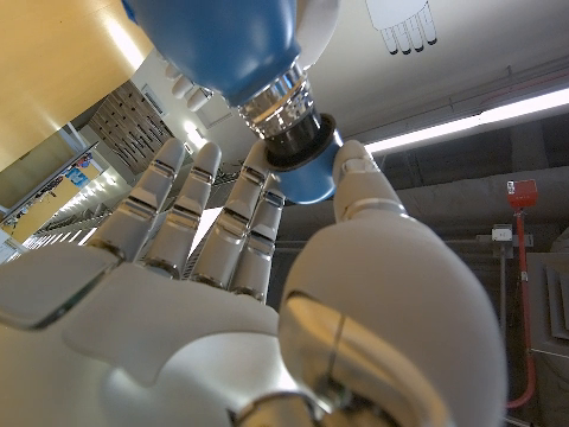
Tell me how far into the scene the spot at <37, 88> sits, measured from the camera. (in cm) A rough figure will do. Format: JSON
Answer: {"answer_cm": 53}
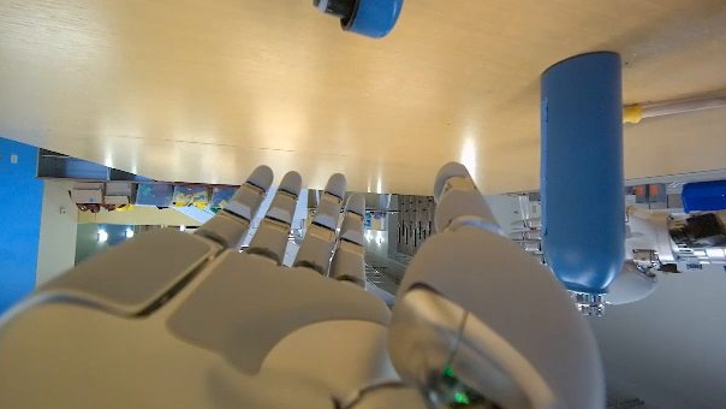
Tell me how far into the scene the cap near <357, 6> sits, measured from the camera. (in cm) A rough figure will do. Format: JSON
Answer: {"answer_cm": 16}
